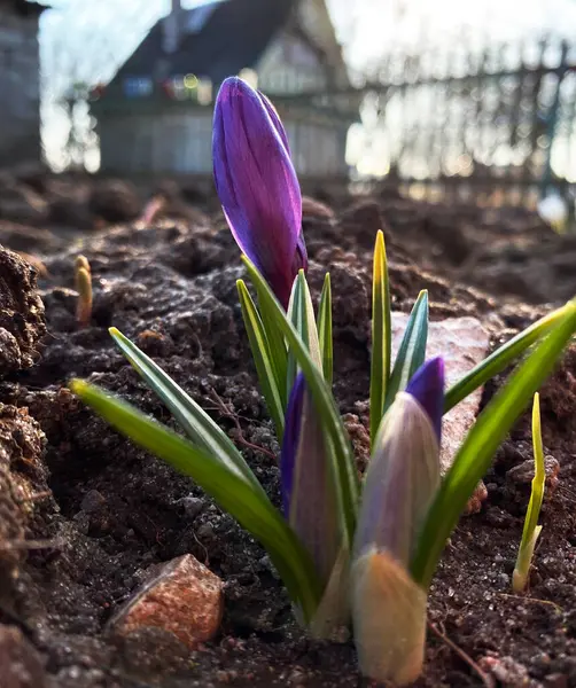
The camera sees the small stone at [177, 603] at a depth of 22.2 cm.
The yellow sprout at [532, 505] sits 23.5 cm from the camera.
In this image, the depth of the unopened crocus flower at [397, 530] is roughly 20.4 cm.
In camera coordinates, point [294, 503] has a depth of 21.6 cm.
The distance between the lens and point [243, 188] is 23.8 cm.
